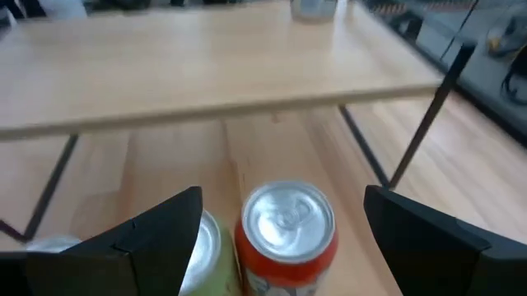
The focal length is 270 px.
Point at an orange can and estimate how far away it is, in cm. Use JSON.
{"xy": [286, 239], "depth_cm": 15.2}
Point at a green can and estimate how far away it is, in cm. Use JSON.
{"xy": [211, 279], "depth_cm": 14.3}
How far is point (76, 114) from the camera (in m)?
0.191
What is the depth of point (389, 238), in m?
0.089
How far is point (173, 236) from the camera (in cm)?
8.0
